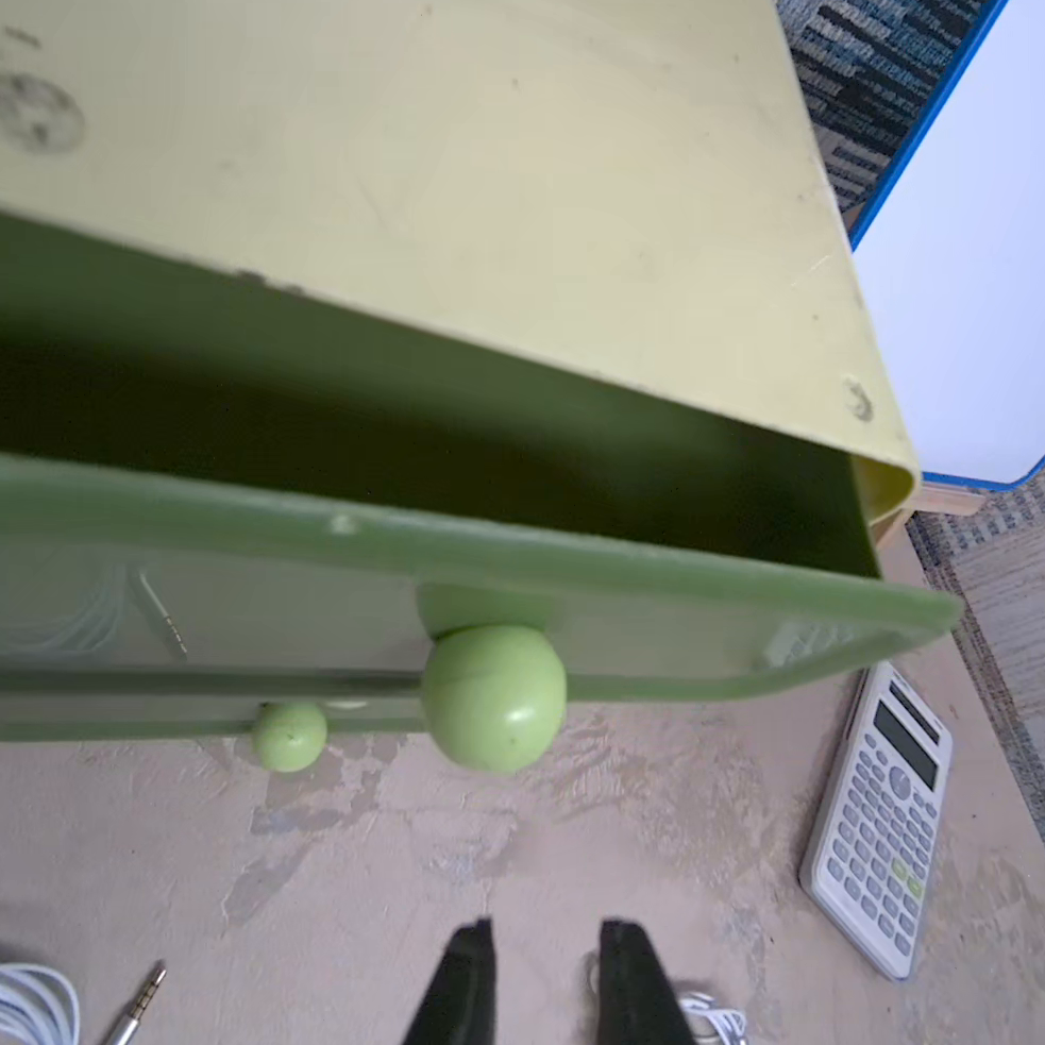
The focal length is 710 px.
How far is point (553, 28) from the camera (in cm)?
12.3
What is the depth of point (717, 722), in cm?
39.4
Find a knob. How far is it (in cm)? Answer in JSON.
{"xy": [494, 696], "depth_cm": 11.5}
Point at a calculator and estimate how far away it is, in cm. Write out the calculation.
Pixel: (881, 819)
Edge pixels: (854, 945), (902, 672)
Size in the image = √((902 - 854)² + (945 - 672)²) = 277 px
True size ≈ 17.3 cm
Distance from the camera = focal length × true size / size in the image = 710 × 17.3 / 277 = 44.3 cm
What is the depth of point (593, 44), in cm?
12.8
